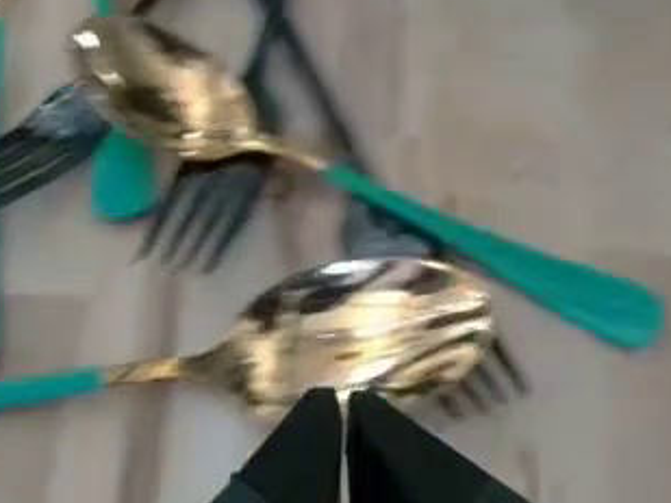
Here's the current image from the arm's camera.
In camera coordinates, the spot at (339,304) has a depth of 163 millimeters.
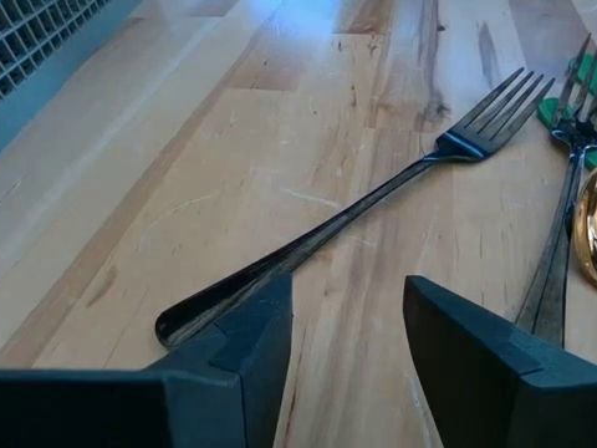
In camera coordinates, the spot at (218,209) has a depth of 176 millimeters.
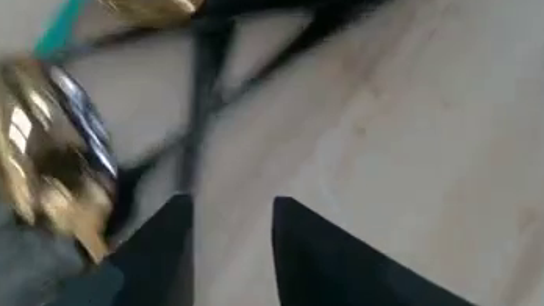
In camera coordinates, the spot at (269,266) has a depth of 177 millimeters.
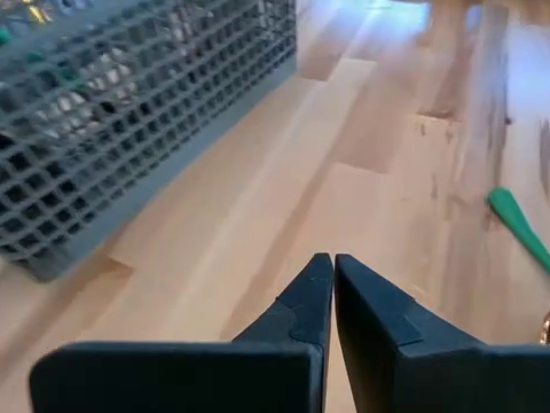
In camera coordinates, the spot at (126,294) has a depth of 230 millimeters.
